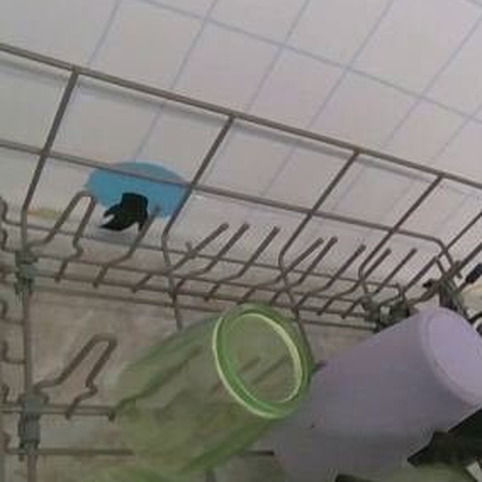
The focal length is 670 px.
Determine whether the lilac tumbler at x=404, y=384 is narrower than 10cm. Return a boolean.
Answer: True
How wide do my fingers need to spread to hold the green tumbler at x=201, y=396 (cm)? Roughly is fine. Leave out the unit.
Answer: 7
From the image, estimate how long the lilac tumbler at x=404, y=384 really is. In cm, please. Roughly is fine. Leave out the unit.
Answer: 15
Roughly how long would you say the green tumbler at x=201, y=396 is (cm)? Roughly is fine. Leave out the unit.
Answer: 12
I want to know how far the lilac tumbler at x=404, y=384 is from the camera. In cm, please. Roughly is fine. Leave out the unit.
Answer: 36
